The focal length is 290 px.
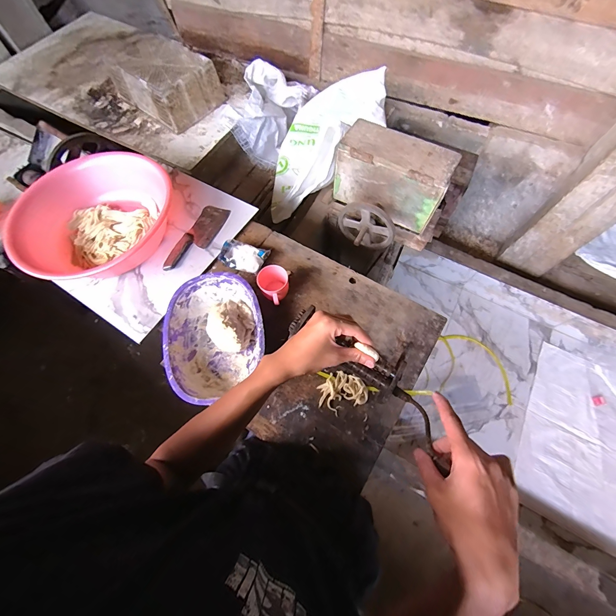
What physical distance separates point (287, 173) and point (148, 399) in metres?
1.181

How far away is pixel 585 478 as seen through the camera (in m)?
1.309

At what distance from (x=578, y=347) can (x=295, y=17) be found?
2.200 metres

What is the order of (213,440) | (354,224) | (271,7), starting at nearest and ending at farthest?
(213,440), (354,224), (271,7)

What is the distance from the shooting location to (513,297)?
1.554 m

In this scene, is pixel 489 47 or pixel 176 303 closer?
pixel 176 303

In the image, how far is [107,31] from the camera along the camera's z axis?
185.7 centimetres

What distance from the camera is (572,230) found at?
141.3cm

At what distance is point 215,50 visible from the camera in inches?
66.89

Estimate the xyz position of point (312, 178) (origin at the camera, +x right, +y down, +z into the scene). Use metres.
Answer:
(0.015, -0.498, 1.129)

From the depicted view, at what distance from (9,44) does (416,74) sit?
2310 mm

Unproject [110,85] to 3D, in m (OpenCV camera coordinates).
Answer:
(-1.037, -1.169, 1.550)

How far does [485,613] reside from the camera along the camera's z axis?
0.815 ft

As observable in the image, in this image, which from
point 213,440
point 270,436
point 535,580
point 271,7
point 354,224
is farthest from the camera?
point 271,7

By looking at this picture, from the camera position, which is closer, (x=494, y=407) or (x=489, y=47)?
(x=489, y=47)

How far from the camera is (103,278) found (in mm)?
788

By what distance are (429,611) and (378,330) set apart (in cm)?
49.7

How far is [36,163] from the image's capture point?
3.265 feet

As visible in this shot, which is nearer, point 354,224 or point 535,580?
point 354,224

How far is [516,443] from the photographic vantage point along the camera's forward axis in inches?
54.65

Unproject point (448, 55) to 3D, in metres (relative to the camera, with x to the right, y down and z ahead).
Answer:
(0.611, -1.095, 1.281)

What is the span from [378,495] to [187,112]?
198.0 cm

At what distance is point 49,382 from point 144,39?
6.029 feet
